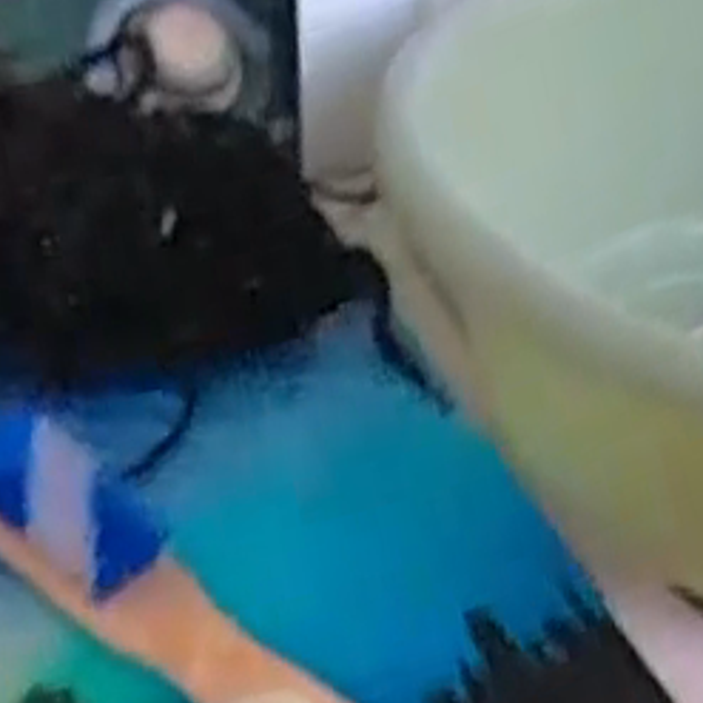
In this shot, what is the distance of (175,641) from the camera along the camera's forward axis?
55.4cm

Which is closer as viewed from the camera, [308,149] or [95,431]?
[95,431]

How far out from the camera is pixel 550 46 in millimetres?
727

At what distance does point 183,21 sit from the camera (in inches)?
30.28

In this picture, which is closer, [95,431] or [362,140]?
[95,431]

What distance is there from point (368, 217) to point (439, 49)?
8.0 cm

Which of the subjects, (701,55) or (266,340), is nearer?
(266,340)

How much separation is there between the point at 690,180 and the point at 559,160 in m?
0.075

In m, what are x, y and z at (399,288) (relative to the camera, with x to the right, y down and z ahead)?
(0.021, -0.026, 0.717)

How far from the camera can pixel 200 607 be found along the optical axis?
56.8cm

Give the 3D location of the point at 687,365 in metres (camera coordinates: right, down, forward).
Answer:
(0.101, 0.004, 0.497)

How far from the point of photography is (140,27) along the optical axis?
75.0 cm

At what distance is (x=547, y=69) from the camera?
28.79 inches

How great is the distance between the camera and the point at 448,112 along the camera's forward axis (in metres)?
0.715

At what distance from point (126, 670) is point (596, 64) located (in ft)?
1.158

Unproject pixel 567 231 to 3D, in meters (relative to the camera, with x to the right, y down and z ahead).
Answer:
(0.099, -0.054, 0.768)

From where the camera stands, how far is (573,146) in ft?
2.474

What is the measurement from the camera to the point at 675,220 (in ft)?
2.586

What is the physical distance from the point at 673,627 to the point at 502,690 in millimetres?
67

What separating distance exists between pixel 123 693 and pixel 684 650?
0.196 m
